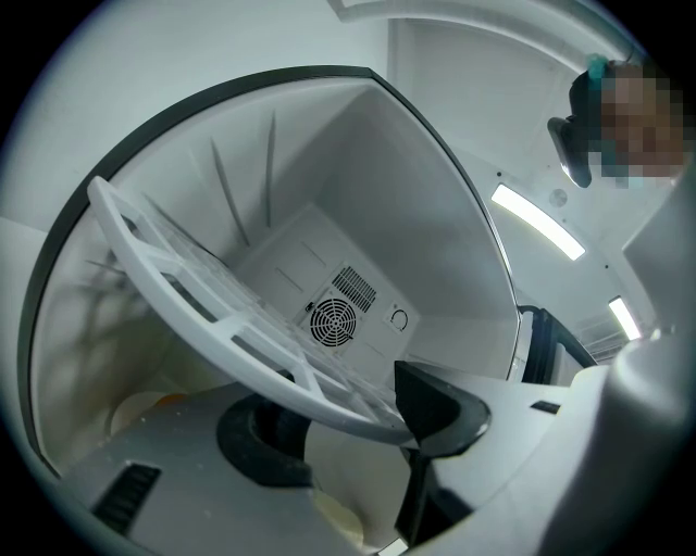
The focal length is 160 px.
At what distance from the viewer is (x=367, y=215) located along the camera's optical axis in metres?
0.234

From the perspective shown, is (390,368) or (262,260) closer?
(262,260)

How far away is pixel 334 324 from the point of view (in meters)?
0.257

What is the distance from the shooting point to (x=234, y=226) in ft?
0.441

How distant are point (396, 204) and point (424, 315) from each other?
258mm

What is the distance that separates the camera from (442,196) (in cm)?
14.6

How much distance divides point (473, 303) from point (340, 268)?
23.2 cm

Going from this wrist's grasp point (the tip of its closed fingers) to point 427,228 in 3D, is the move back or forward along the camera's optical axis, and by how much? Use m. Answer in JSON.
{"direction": "forward", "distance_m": 0.079}

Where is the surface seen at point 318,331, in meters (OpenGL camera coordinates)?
(-0.051, -0.082, -0.247)

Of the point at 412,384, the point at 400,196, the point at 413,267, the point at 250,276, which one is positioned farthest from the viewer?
the point at 413,267

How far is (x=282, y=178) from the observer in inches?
5.44

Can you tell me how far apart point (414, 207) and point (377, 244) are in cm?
10.2

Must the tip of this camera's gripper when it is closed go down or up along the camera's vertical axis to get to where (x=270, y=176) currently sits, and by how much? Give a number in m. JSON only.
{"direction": "up", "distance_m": 0.143}

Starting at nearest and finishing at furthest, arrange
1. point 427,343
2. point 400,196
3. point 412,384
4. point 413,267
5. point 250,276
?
point 412,384, point 400,196, point 250,276, point 413,267, point 427,343

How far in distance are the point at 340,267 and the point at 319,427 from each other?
0.968ft

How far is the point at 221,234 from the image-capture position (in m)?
0.124

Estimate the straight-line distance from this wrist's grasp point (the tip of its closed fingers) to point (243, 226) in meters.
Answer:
0.167

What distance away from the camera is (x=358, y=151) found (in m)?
0.157

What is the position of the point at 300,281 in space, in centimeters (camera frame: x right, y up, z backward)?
(-7.9, -0.4, -25.3)

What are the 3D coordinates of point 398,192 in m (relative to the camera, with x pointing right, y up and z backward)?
(0.055, 0.101, -0.174)

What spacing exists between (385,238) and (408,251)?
41mm

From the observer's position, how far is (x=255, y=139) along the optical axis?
73 mm

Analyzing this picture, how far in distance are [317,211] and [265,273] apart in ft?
0.448

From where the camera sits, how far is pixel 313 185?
0.687 feet

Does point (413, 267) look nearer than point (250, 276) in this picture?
No

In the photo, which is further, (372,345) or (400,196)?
(372,345)

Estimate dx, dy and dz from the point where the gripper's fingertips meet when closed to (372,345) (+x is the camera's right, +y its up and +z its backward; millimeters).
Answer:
(33, -74, -190)
